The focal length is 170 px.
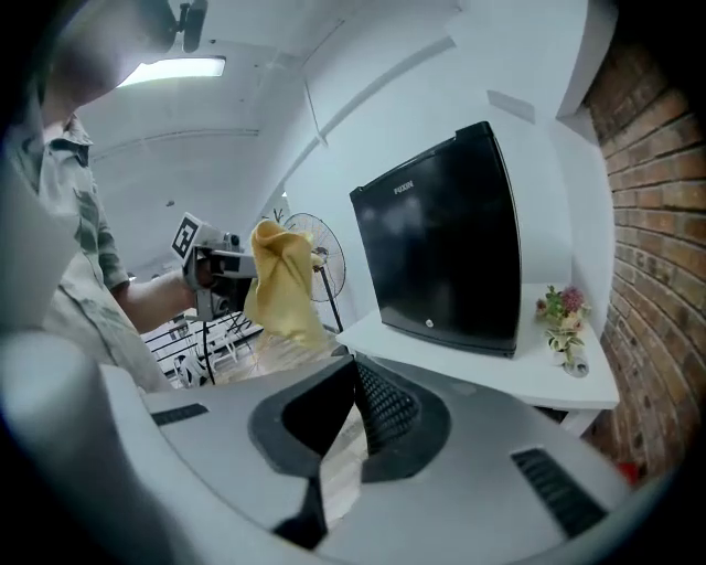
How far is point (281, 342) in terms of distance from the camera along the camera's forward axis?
2.315 meters

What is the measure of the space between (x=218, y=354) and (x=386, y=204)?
309.4cm

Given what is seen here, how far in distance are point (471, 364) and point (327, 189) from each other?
169.9 centimetres

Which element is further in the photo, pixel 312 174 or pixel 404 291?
pixel 312 174

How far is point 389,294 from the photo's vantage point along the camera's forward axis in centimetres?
49.2

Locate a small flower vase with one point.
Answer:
(563, 321)

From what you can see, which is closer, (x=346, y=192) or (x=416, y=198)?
(x=416, y=198)

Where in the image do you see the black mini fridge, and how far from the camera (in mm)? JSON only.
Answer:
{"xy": [441, 244], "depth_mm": 327}

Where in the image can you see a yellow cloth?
(281,281)

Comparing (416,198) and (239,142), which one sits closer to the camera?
(416,198)

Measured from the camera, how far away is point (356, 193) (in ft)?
1.524

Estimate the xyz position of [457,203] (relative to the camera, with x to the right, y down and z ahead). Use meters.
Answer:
(0.194, -0.136, 0.276)

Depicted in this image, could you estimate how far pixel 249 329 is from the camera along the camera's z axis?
2716 millimetres

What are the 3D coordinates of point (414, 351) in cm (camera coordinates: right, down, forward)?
(16.0, 20.9, 41.8)

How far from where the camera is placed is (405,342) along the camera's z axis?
0.468 meters

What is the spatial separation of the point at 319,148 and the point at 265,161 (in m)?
1.597

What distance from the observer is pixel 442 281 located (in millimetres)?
351

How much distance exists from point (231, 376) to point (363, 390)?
2451 mm

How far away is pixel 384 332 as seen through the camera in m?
0.552

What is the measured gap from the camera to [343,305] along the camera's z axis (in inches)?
73.28
